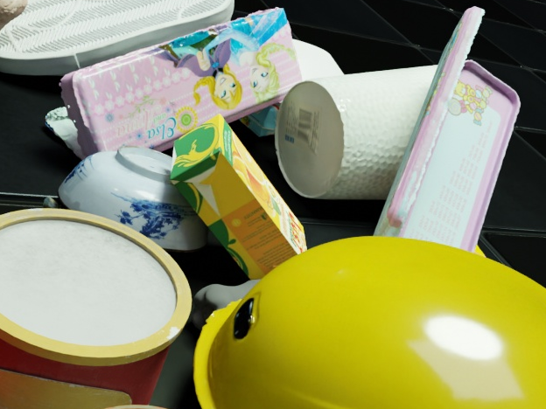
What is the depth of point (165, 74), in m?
0.663
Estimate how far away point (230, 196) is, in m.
0.553
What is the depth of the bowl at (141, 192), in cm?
58.2
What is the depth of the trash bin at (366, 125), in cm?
74.5
